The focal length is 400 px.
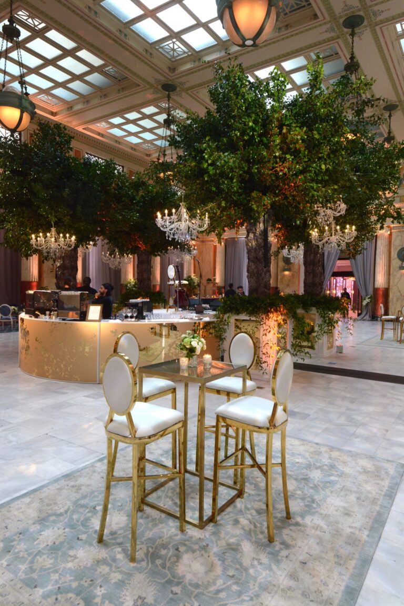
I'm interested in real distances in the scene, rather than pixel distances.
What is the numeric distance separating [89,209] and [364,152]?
5343 millimetres

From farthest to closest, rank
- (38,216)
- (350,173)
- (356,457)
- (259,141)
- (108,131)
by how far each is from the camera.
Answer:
(108,131) > (38,216) > (350,173) > (259,141) > (356,457)

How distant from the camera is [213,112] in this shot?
6324 millimetres

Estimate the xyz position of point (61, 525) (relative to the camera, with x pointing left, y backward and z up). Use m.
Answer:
(0.84, -2.37, -1.33)

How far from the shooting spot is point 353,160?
662cm

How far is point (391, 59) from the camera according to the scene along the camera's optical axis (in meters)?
8.13

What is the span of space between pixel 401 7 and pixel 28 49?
24.3ft

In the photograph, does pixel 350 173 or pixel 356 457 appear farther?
pixel 350 173

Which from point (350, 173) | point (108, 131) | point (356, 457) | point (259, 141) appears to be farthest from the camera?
point (108, 131)

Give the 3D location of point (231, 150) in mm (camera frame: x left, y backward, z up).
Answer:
(-411, -5562, 2151)

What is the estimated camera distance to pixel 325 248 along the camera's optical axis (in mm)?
8898

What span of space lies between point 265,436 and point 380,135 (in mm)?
11399

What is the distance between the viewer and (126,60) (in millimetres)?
8562

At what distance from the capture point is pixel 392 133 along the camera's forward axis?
1093cm

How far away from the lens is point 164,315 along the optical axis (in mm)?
7074

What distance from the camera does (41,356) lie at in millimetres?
6039

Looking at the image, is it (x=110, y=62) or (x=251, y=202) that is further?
(x=110, y=62)

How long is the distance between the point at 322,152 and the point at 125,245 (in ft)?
19.3

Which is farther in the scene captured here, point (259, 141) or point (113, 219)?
point (113, 219)

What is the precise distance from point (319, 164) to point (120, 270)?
1182 cm

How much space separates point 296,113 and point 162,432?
4.85m

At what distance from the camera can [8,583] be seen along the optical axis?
6.26 ft

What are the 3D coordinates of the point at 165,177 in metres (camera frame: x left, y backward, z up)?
(0.72, -7.86, 2.49)
